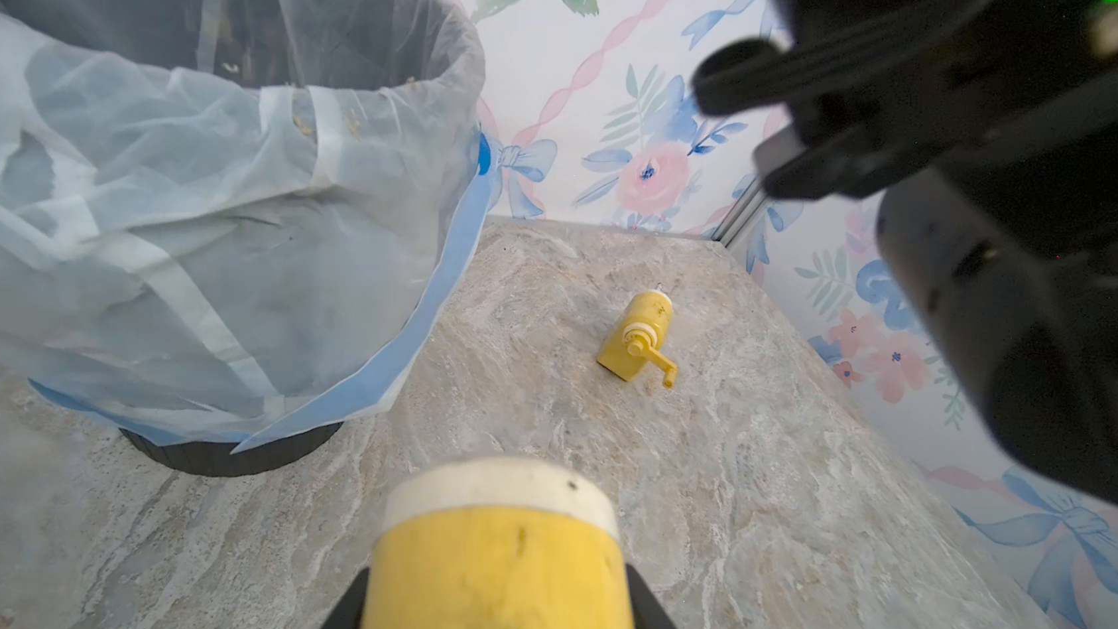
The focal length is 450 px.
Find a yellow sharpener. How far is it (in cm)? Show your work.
Position in the image: (634, 344)
Edge pixels: (635, 377), (648, 290)
Span in the image = √((648 - 635)² + (377 - 290)²) = 88 px
Real span ≈ 9.2 cm
Distance = focal length · real span / span in the image = 450 · 9.2 / 88 = 47.0 cm
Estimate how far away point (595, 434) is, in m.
0.46
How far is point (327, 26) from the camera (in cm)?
29.2
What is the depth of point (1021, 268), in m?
0.06
